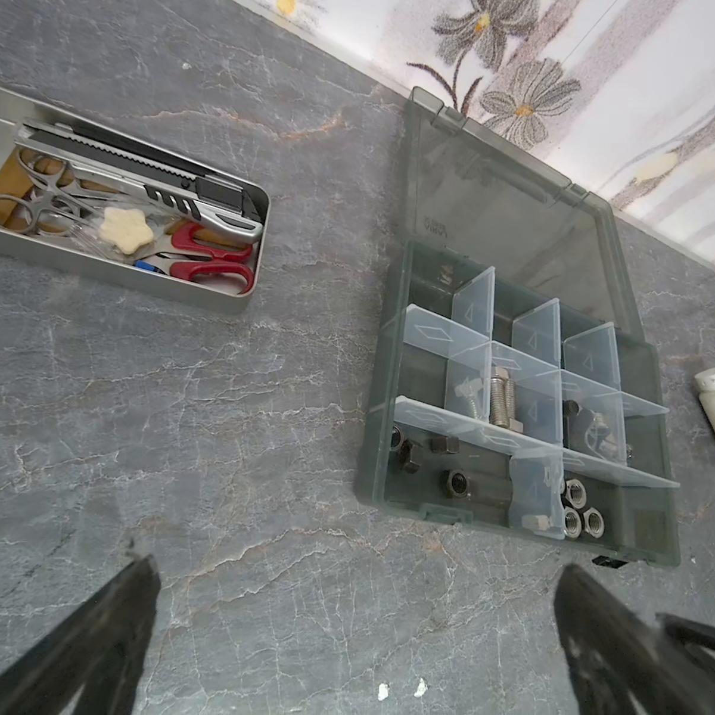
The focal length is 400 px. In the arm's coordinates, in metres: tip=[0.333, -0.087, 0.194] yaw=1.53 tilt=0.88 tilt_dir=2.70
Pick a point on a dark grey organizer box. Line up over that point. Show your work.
Dark grey organizer box: at (510, 242)
Going straight down, the gripper lands at: (228, 528)
Gap right in the picture ≈ 0.265 m
Gap up in the picture ≈ 0.258 m
Picture right, in the arm's axes = (cos(yaw), sin(yaw)) = (cos(1.53), sin(1.53)) = (0.041, 0.999)
Picture up, in the arm's axes = (-sin(yaw), cos(yaw)) = (-0.999, 0.041)
Move = gap right × picture right + gap up × picture up = 0.265 × (0.041, 0.999) + 0.258 × (-0.999, 0.041) = (-0.247, 0.275) m
New position = tip + move = (0.333, -0.087) + (-0.247, 0.275) = (0.086, 0.188) m
Length of the move = √((-0.247)² + 0.275²) = 0.370 m
Lined up to begin with (within 0.02 m)? 0.370 ≥ 0.02, so no
